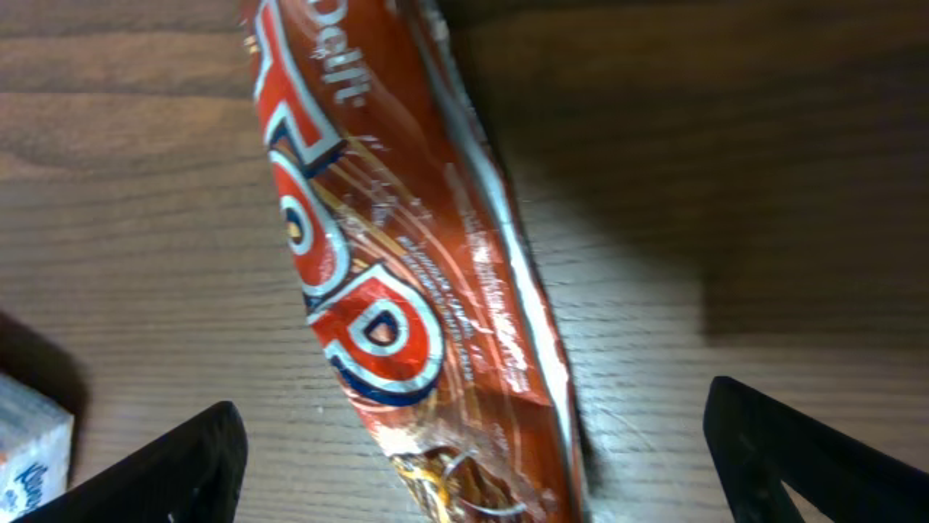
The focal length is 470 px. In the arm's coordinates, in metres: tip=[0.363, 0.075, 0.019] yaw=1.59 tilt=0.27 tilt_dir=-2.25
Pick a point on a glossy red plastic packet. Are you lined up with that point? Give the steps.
Glossy red plastic packet: at (430, 324)
Going straight down, the gripper lands at: (469, 403)
Offset right in the picture ≈ -0.009 m
Offset up in the picture ≈ 0.018 m
Picture right, in the arm's axes = (cos(yaw), sin(yaw)) = (cos(1.59), sin(1.59)) = (-0.019, 1.000)
Picture up, in the arm's axes = (-sin(yaw), cos(yaw)) = (-1.000, -0.019)
Move = offset right × picture right + offset up × picture up = -0.009 × (-0.019, 1.000) + 0.018 × (-1.000, -0.019) = (-0.018, -0.009) m
New position = tip + move = (0.363, 0.075) + (-0.018, -0.009) = (0.345, 0.066) m
Length of the move = √((-0.018)² + (-0.009)²) = 0.02012 m
Lined up (within 0.02 m)? 0.02012 ≥ 0.02, so no
